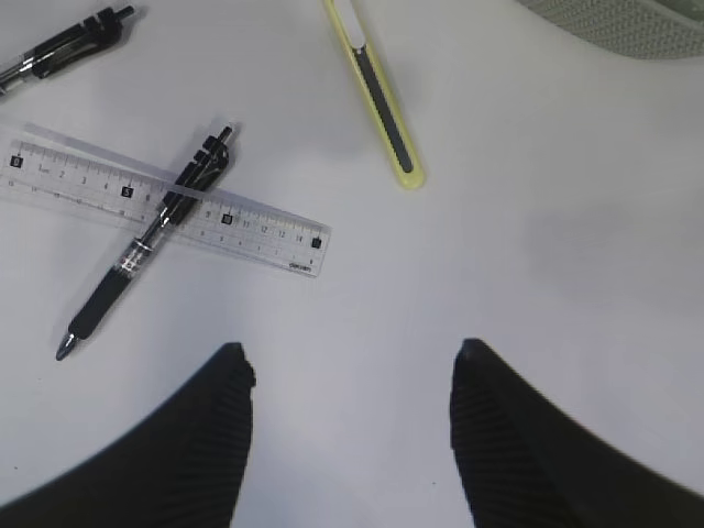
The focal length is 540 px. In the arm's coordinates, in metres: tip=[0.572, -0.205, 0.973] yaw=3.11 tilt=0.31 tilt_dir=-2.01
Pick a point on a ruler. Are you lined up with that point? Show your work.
Ruler: at (254, 231)
Going straight down, the gripper lands at: (301, 244)
Gap right in the picture ≈ -0.025 m
Gap up in the picture ≈ 0.008 m
Picture right, in the arm's axes = (cos(yaw), sin(yaw)) = (cos(3.11), sin(3.11)) = (-1.000, 0.032)
Picture up, in the arm's axes = (-sin(yaw), cos(yaw)) = (-0.032, -1.000)
Move = gap right × picture right + gap up × picture up = -0.025 × (-1.000, 0.032) + 0.008 × (-0.032, -1.000) = (0.025, -0.009) m
New position = tip + move = (0.572, -0.205) + (0.025, -0.009) = (0.597, -0.214) m
Length of the move = √(0.025² + (-0.009)²) = 0.027 m
Lined up (within 0.02 m)? 0.027 ≥ 0.02, so no
